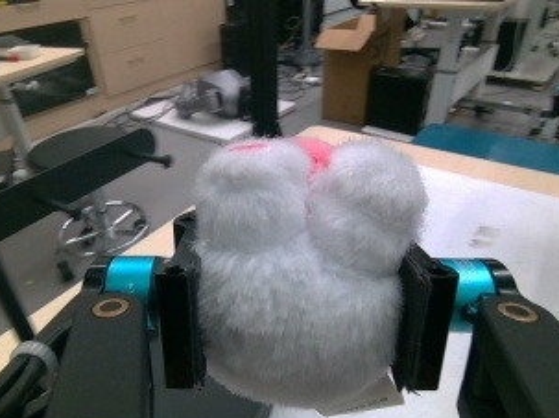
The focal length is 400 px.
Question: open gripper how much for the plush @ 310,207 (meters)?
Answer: 0.039m

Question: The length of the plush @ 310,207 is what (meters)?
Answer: 0.057m

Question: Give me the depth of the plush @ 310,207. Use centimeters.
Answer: 8.0cm

